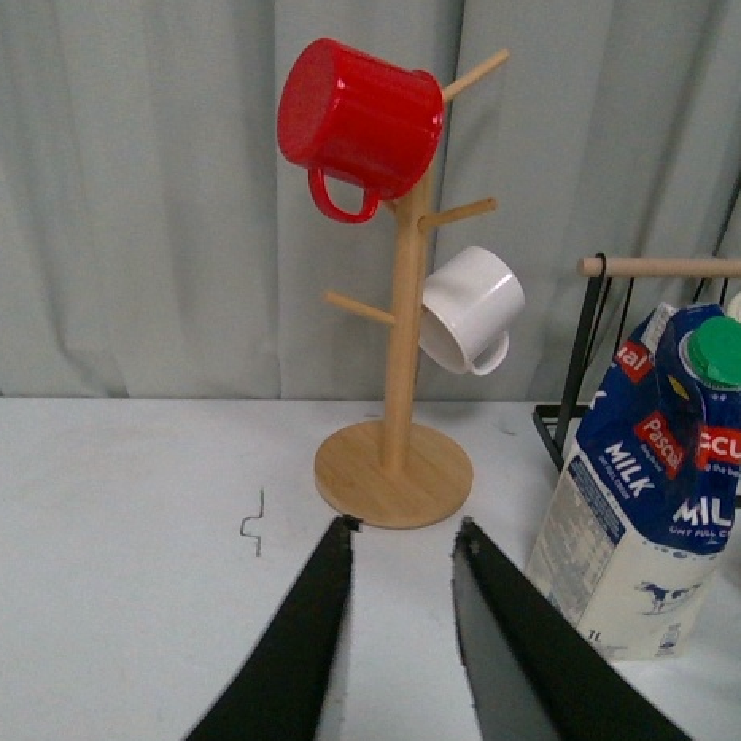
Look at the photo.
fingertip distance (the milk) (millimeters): 265
